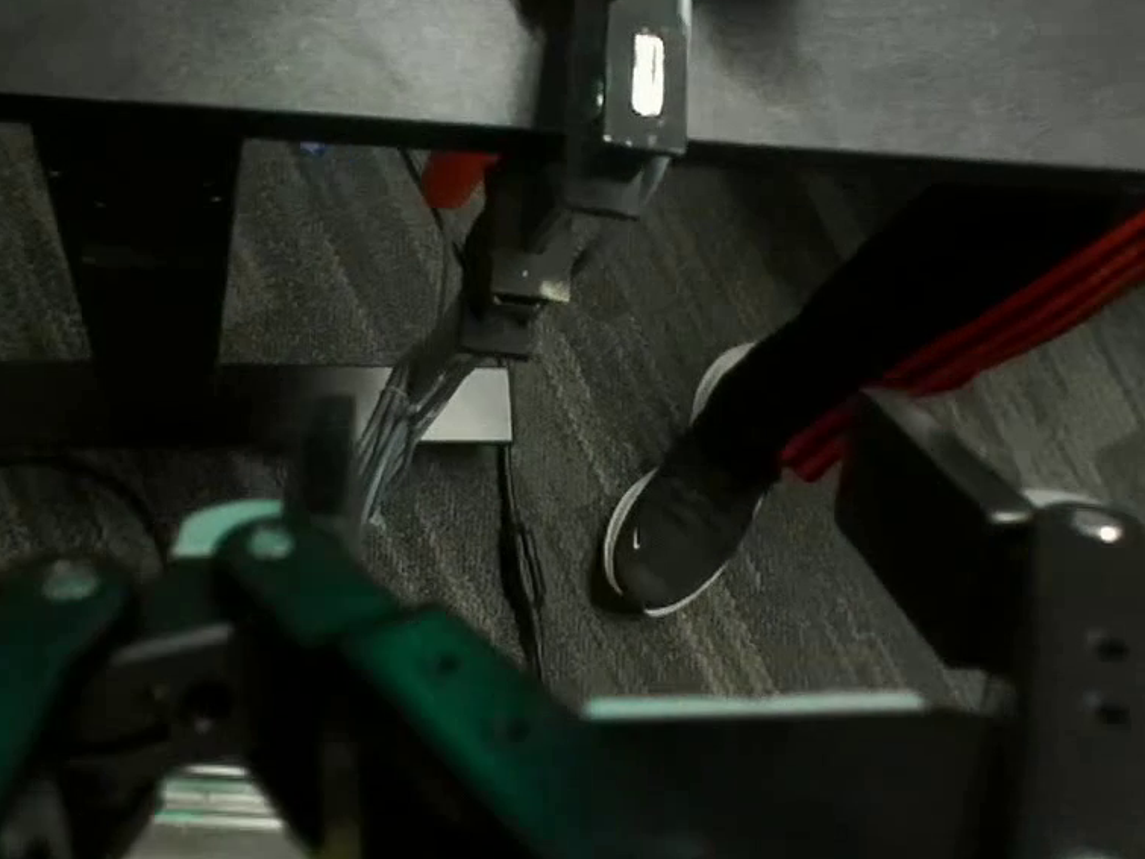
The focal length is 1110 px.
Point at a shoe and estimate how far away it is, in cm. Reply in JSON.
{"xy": [684, 515], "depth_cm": 118.7}
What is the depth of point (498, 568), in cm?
121.1
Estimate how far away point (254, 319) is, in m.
1.23
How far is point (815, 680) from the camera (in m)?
1.24
